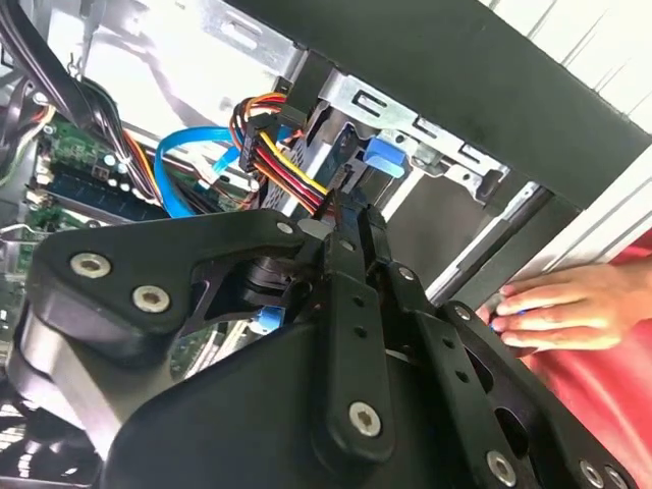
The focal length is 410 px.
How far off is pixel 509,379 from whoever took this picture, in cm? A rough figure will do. 10 centimeters
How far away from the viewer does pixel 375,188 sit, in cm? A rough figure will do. 18 centimeters
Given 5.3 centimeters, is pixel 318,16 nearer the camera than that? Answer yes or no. No
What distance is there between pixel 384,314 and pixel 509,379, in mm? 37 millimeters
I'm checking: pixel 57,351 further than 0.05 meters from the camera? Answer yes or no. Yes
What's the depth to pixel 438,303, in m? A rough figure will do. 0.20 meters
